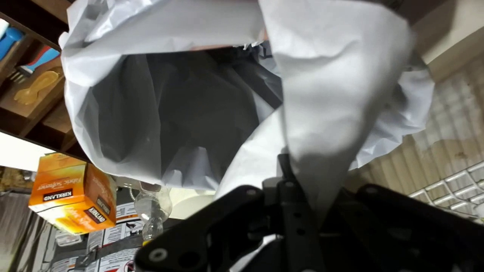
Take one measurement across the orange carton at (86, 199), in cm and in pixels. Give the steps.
True span ≈ 19.0 cm
Edges: (34, 182), (116, 210)
Span in pixels = √((116 − 34)² + (210 − 182)²) = 87 px
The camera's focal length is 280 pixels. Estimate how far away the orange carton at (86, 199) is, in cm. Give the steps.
Distance from the camera = focal length × true span ÷ span in pixels = 280 × 19.0 ÷ 87 = 61.1 cm
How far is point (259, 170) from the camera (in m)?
0.166
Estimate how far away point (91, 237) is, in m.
0.992
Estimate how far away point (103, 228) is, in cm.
68.1
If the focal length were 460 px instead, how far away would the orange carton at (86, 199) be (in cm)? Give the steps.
Distance from the camera = focal length × true span ÷ span in pixels = 460 × 19.0 ÷ 87 = 100.5 cm
